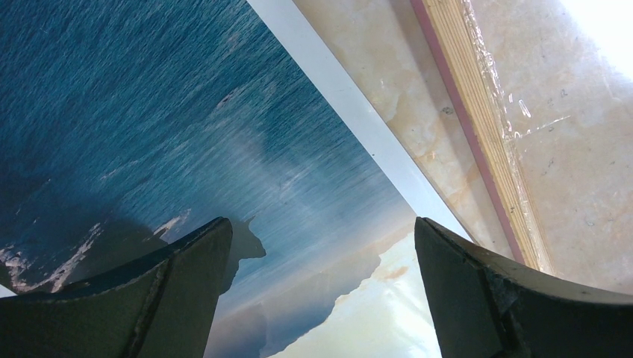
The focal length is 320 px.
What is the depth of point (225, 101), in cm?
17.0
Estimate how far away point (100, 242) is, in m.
0.213
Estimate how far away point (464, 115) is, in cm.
17.2
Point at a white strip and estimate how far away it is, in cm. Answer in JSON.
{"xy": [280, 14], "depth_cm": 15.3}
